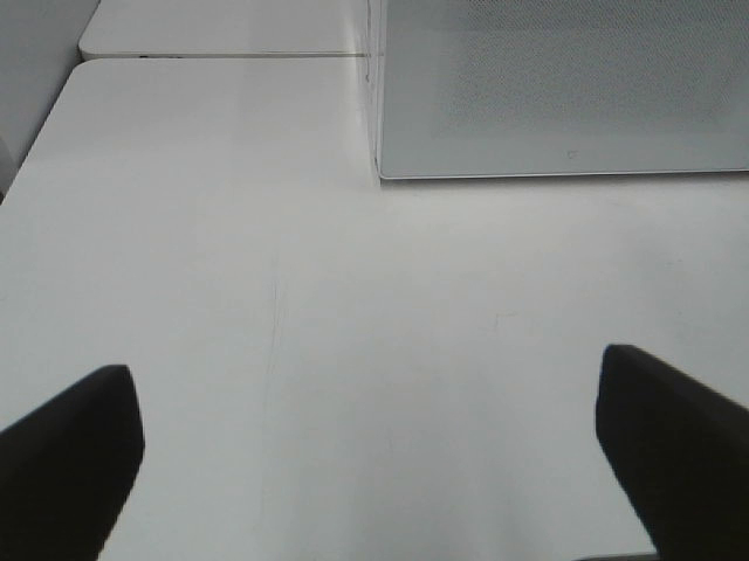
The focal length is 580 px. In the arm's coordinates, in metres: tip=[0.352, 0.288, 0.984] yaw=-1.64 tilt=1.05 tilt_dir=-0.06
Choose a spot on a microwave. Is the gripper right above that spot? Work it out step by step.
Microwave: pixel (487, 88)
Spot straight below the gripper: below the picture
Error right in the picture ~ 0.096 m
Error up in the picture ~ 0.354 m
Picture right, in the arm's axes = (cos(yaw), sin(yaw)) = (cos(-1.64), sin(-1.64)) = (-0.069, -0.998)
Picture up, in the arm's axes = (-sin(yaw), cos(yaw)) = (0.998, -0.069)
Move = error right * picture right + error up * picture up = 0.096 * (-0.069, -0.998) + 0.354 * (0.998, -0.069) = (0.347, -0.120) m
Target = tip + move = (0.352, 0.288) + (0.347, -0.120) = (0.699, 0.168) m
Distance to move = sqrt(0.347**2 + (-0.120)**2) = 0.367 m
Lined up (within 0.02 m)? 0.367 >= 0.02, so no
